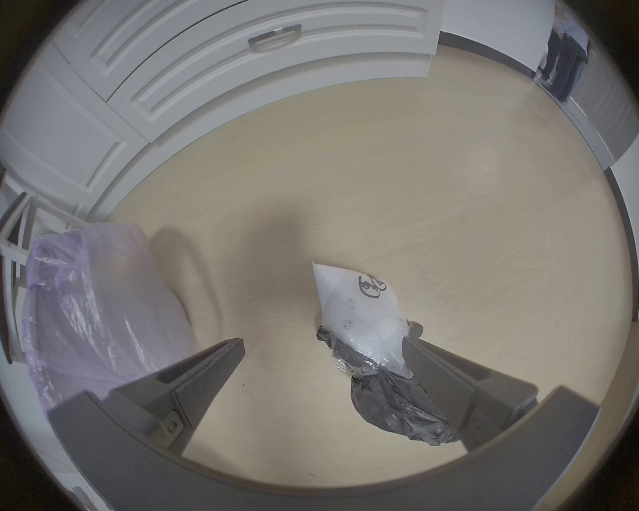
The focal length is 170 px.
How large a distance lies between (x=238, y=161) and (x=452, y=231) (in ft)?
1.304

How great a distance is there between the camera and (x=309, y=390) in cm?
18.6

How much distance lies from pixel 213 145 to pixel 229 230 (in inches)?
10.49

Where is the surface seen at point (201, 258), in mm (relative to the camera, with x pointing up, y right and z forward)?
(-4, -203, 263)

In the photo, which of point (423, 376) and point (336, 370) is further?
point (336, 370)

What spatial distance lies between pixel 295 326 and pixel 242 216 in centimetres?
19.0

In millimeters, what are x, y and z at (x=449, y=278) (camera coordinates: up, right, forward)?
(-29, 170, 192)

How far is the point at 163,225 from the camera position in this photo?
0.305 meters

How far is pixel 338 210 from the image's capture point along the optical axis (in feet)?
0.790

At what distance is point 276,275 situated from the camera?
0.763ft

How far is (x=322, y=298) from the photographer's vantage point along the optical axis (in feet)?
0.454

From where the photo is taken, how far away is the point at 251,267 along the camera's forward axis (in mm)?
243

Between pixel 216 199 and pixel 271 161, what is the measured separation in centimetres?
12.6

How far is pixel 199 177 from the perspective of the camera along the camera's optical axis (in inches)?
12.44

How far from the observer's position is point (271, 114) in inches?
12.99

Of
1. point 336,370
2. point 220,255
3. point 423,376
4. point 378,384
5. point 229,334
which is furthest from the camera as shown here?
point 220,255

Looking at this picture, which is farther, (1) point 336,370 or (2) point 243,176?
(2) point 243,176

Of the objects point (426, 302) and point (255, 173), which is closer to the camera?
point (426, 302)

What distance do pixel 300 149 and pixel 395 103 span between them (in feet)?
0.812

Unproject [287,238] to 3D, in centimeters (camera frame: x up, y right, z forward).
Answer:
(2.5, -4.6, 24.4)

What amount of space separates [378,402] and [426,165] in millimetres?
321

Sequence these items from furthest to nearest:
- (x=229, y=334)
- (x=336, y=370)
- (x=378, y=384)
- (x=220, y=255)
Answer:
(x=220, y=255) → (x=229, y=334) → (x=336, y=370) → (x=378, y=384)

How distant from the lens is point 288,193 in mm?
262
